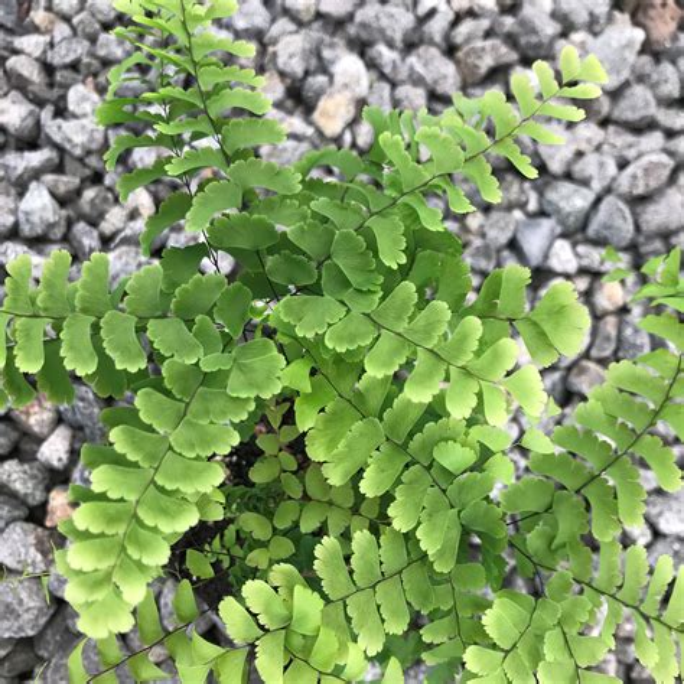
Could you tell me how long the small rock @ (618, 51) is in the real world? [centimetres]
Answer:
2.5
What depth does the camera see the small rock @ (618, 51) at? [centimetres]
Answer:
38.1
